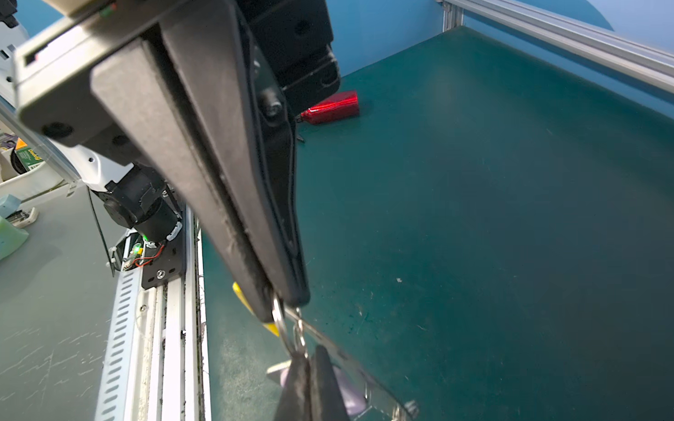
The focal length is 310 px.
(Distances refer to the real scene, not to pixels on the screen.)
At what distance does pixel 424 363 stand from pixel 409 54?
2.068 feet

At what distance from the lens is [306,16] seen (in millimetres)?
103

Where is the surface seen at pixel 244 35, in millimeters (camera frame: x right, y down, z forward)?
(-27, -48, 83)

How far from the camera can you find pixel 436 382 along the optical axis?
1.089 ft

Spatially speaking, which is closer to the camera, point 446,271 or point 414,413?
point 414,413

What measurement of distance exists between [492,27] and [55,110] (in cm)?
81.8

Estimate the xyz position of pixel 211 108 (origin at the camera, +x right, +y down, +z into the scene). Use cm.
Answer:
(-3.2, -2.4, 7.3)

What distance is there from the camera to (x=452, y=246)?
41.6cm

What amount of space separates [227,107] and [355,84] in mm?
666

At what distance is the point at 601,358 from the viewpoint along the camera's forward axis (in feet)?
1.06

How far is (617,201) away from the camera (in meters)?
0.42

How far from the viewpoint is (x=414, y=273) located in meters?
0.40

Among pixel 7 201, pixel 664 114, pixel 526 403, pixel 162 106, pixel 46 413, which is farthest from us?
pixel 7 201

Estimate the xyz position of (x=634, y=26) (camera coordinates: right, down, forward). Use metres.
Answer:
(0.434, -0.256, 0.483)

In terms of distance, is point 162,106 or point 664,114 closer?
point 162,106

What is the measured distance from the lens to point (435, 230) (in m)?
0.43

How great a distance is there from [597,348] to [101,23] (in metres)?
0.43

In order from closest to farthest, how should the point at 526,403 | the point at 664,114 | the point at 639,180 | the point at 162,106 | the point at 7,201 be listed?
the point at 162,106 → the point at 526,403 → the point at 639,180 → the point at 664,114 → the point at 7,201

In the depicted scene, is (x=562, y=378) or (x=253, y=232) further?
(x=562, y=378)

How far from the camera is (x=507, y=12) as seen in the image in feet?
1.95

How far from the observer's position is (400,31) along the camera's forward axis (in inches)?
30.00

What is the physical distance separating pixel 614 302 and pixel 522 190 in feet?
0.50

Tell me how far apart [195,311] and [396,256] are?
11.44 inches
